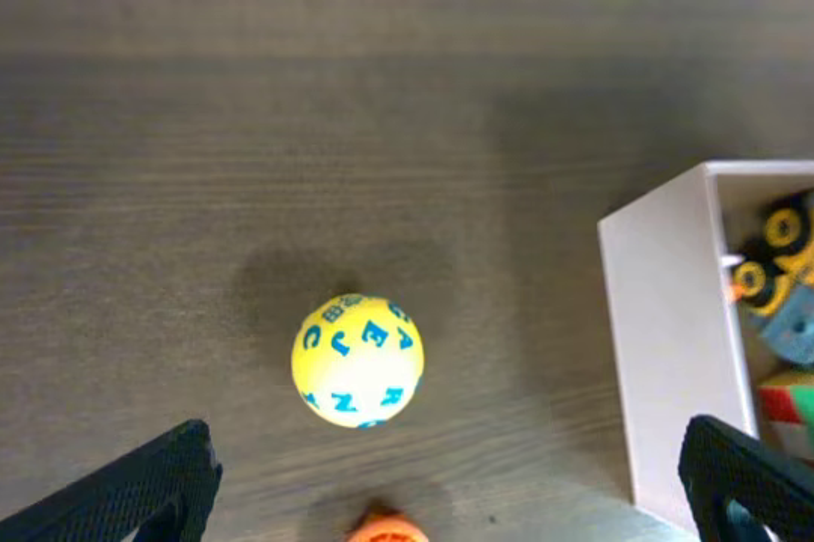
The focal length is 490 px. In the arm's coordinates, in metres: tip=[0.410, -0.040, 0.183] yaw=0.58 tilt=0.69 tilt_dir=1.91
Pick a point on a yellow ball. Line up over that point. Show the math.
Yellow ball: pixel (356, 353)
Going straight down, the gripper lands at: (395, 403)
Error right in the picture ≈ -0.019 m
Error up in the picture ≈ 0.023 m
Picture right, in the arm's axes = (cos(yaw), sin(yaw)) = (cos(0.58), sin(0.58)) = (0.836, 0.548)
Picture up, in the arm's axes = (-sin(yaw), cos(yaw)) = (-0.548, 0.836)
Move = error right × picture right + error up × picture up = -0.019 × (0.836, 0.548) + 0.023 × (-0.548, 0.836) = (-0.028, 0.009) m
Target = tip + move = (0.410, -0.040) + (-0.028, 0.009) = (0.382, -0.031) m
Length of the move = √((-0.028)² + 0.009²) = 0.029 m
Lined up before moving (within 0.02 m)? 0.029 ≥ 0.02, so no
